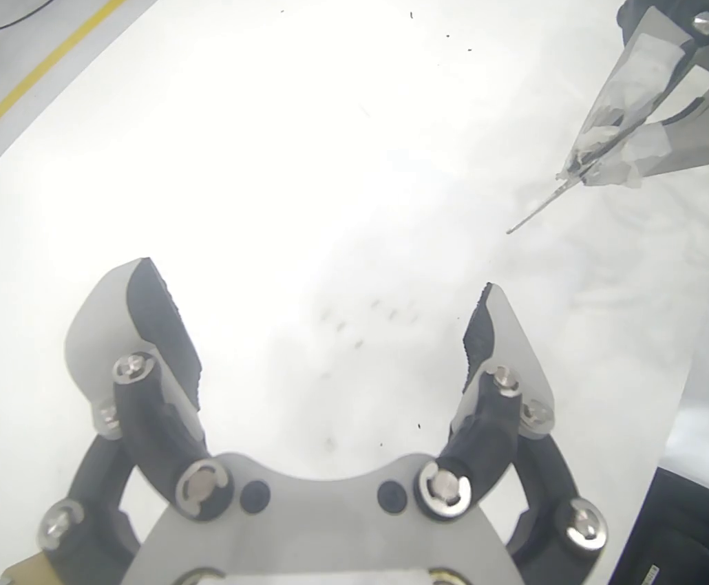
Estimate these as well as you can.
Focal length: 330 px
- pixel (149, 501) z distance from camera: 21 centimetres
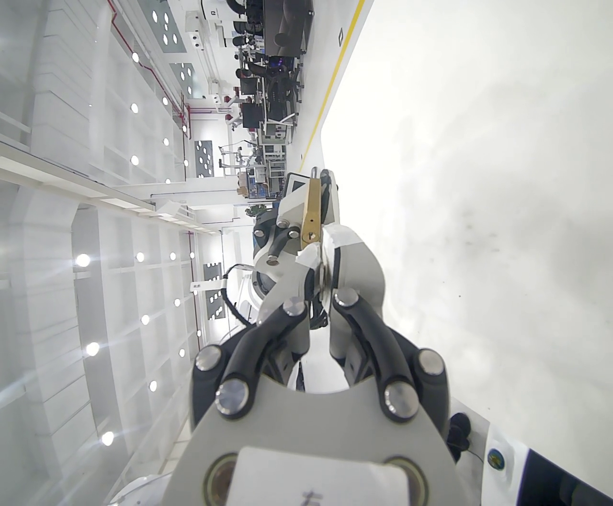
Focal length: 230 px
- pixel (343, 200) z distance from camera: 58 centimetres
